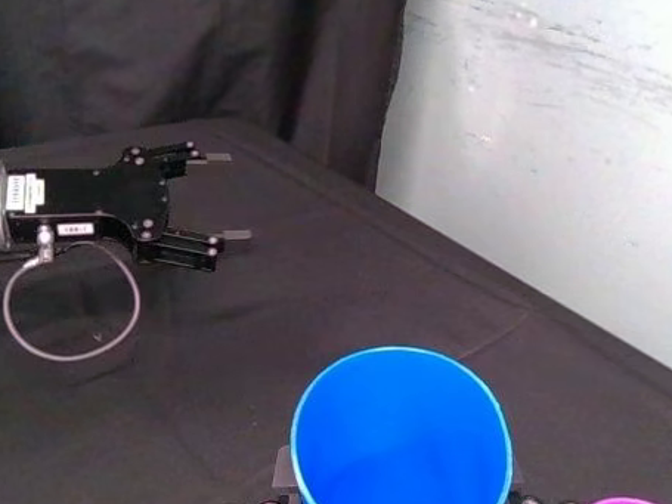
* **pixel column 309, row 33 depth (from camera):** 85.7 centimetres
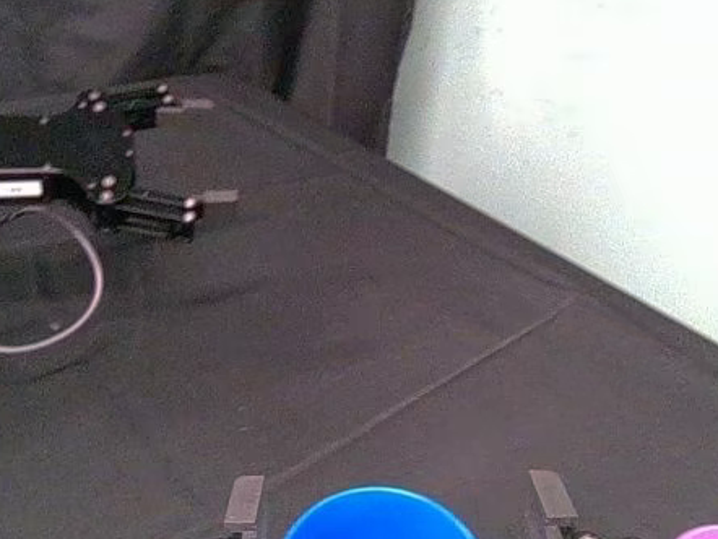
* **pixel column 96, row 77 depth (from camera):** 77.1 centimetres
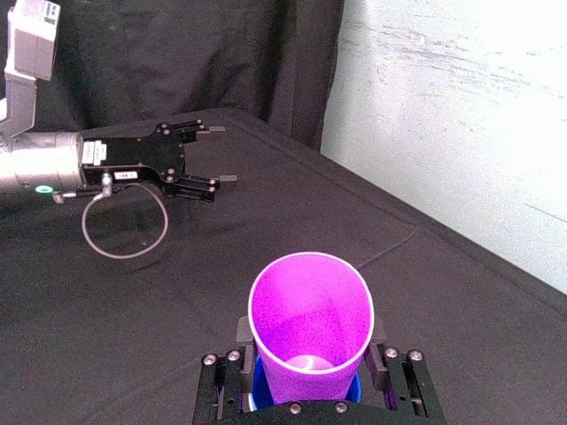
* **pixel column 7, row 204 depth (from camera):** 48.6 centimetres
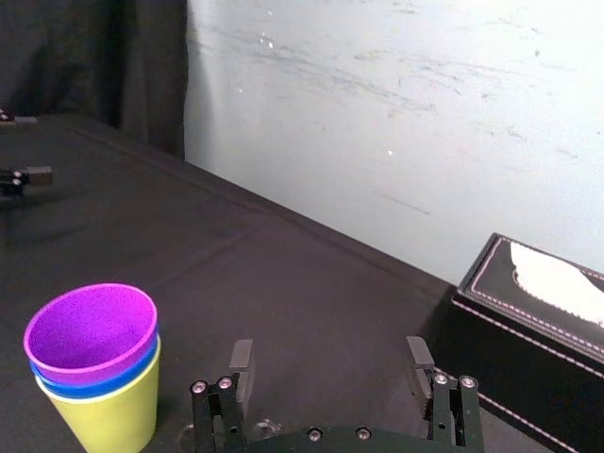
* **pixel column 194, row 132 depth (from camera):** 102.0 centimetres
